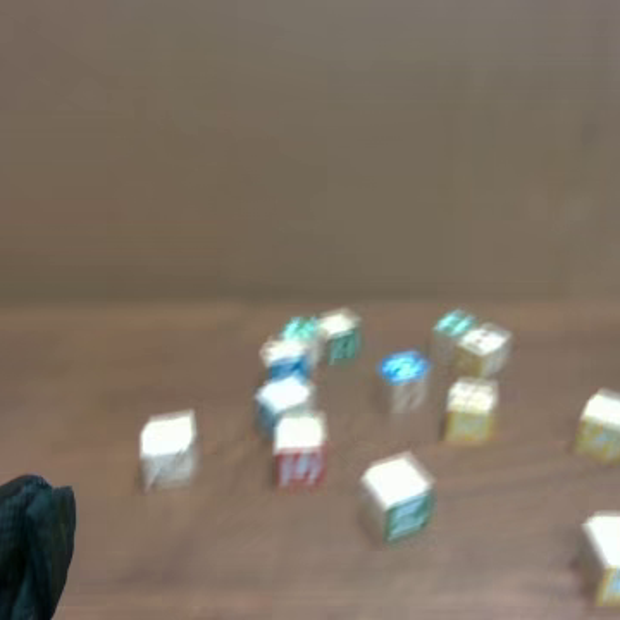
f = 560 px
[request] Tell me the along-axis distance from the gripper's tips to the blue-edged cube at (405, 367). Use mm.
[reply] 307 mm
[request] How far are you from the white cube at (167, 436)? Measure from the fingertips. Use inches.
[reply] 11.6 in
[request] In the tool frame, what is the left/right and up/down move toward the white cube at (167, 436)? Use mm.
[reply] left: 106 mm; down: 163 mm
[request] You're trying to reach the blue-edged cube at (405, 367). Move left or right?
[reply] right
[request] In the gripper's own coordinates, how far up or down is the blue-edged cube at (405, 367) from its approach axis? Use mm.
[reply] down: 162 mm
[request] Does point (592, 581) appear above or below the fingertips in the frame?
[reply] below
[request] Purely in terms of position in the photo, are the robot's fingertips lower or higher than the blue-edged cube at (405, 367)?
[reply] lower
